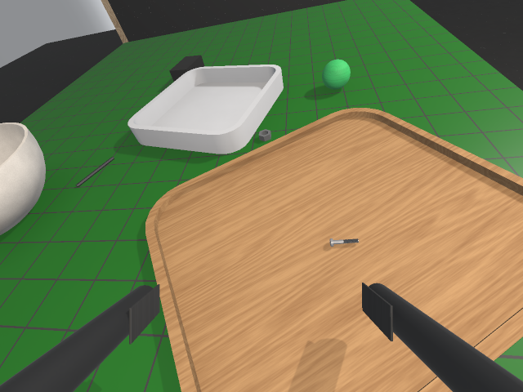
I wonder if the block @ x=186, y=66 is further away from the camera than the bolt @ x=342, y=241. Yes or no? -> yes
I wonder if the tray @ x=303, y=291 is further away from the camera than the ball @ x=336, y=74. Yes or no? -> no
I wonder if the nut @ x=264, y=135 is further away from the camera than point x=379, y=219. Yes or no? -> yes
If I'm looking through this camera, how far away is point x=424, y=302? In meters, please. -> 0.15
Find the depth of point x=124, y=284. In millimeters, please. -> 197
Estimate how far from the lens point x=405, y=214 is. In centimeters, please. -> 19
